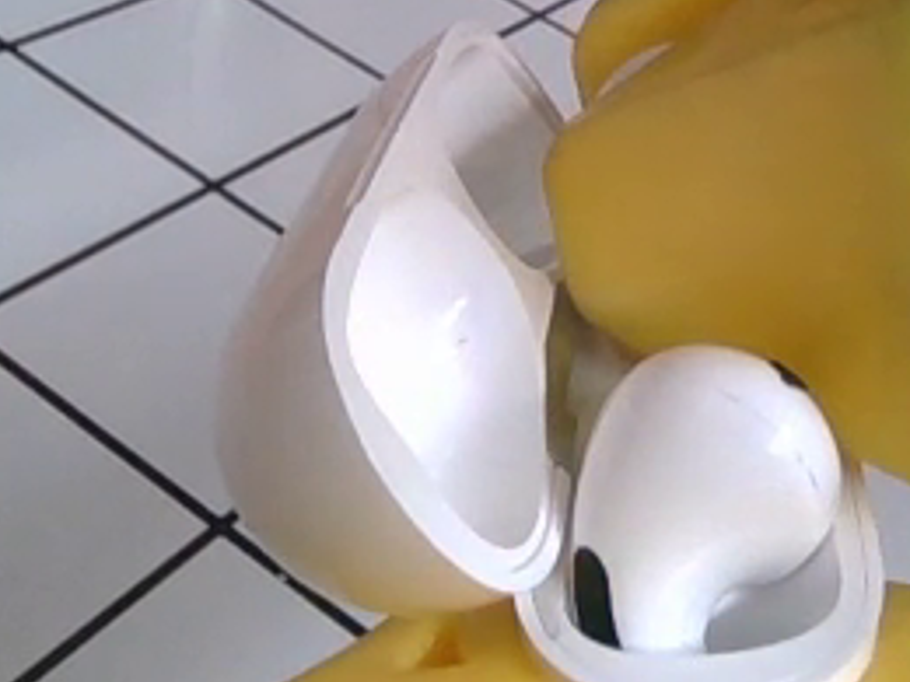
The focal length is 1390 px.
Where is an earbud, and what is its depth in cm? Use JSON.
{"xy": [712, 459], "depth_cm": 7.6}
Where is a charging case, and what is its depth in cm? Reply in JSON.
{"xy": [393, 459], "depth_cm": 6.9}
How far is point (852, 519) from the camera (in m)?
0.08
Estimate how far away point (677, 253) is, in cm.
9.1
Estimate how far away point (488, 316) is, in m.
0.09
